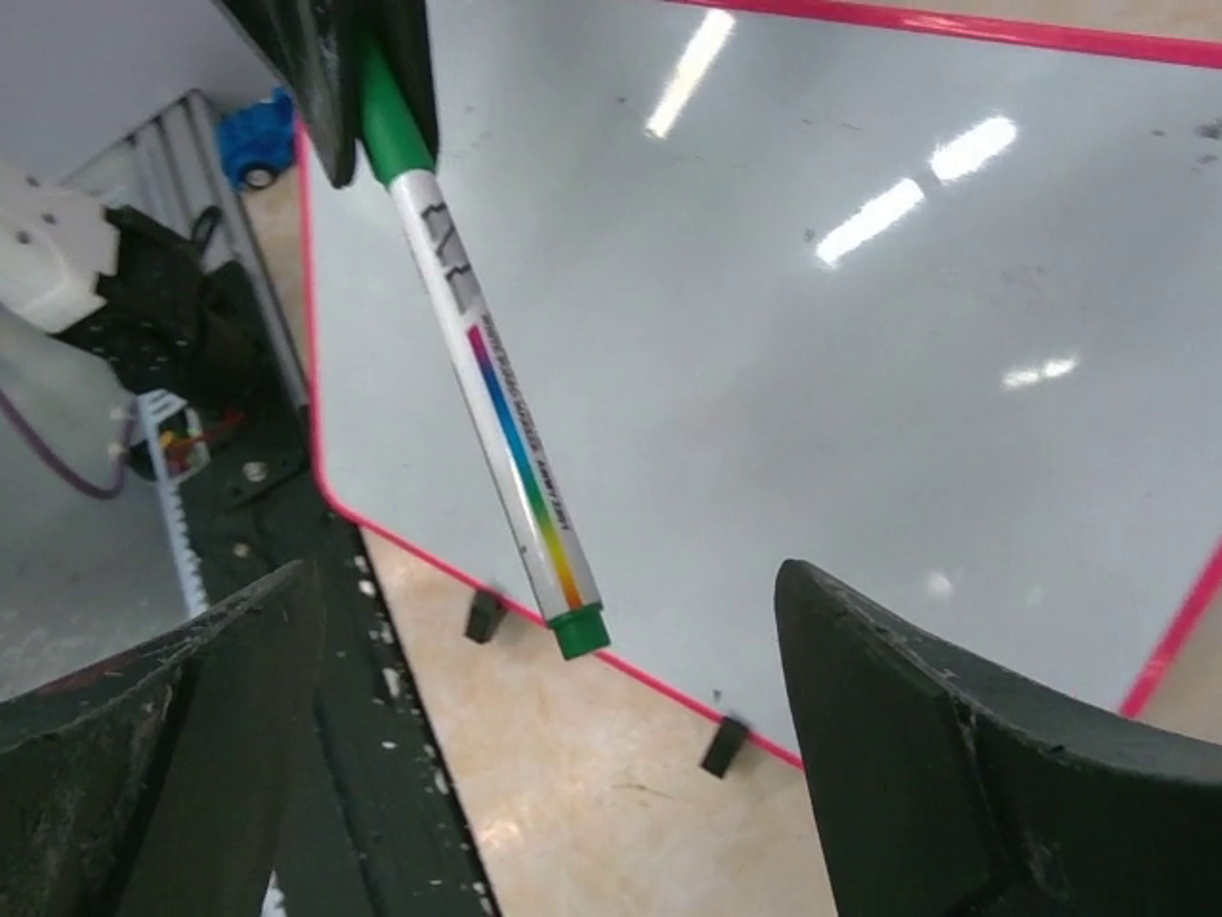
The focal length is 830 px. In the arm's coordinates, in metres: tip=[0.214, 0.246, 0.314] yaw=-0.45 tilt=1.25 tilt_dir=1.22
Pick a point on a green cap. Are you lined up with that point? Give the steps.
Green cap: at (581, 629)
Spot straight below the gripper: (551, 578)
Error right in the image ≈ 0.007 m
Error up in the image ≈ -0.011 m
Image right, in the arm's axes = (cos(yaw), sin(yaw)) = (cos(-0.45), sin(-0.45)) = (0.900, -0.435)
Image up, in the arm's axes = (-sin(yaw), cos(yaw)) = (0.435, 0.900)
Move = error right × image right + error up × image up = 0.007 × (0.900, -0.435) + (-0.011) × (0.435, 0.900) = (0.002, -0.013) m
Target = tip + move = (0.214, 0.246) + (0.002, -0.013) = (0.216, 0.233) m
Distance to move = √(0.002² + (-0.013)²) = 0.013 m
Lined up (within 0.02 m)? 0.013 < 0.02, so yes
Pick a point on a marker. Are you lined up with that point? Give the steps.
Marker: at (396, 148)
Spot straight below the gripper: (551, 578)
Error right in the image ≈ -0.026 m
Error up in the image ≈ 0.084 m
Image right, in the arm's axes = (cos(yaw), sin(yaw)) = (cos(-0.45), sin(-0.45)) = (0.900, -0.435)
Image up, in the arm's axes = (-sin(yaw), cos(yaw)) = (0.435, 0.900)
Move = error right × image right + error up × image up = -0.026 × (0.900, -0.435) + 0.084 × (0.435, 0.900) = (0.013, 0.087) m
Target = tip + move = (0.214, 0.246) + (0.013, 0.087) = (0.227, 0.333) m
Distance to move = √(0.013² + 0.087²) = 0.088 m
Lined up (within 0.02 m)? 0.088 ≥ 0.02, so no
